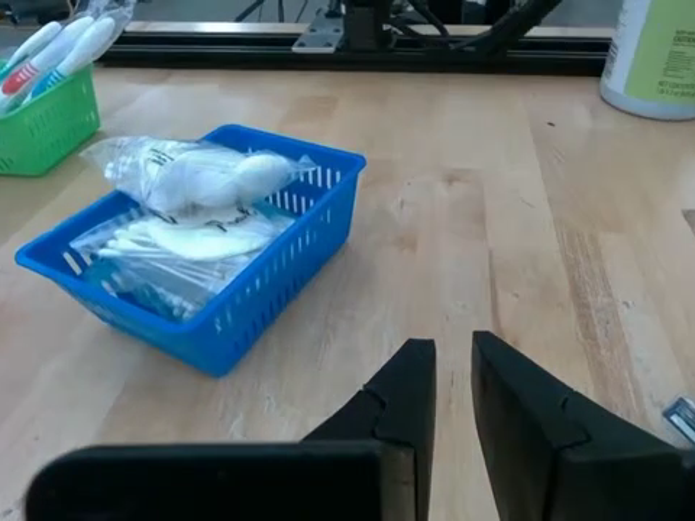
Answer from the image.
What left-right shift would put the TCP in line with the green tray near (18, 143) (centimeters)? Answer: 30.3 left
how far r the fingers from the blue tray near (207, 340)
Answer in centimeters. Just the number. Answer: 13.6
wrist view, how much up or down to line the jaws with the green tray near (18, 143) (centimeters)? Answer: 2.2 up
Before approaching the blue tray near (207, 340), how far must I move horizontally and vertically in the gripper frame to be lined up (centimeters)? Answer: 9.7 left, 4.6 down
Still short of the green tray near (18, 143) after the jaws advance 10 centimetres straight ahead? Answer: Yes.
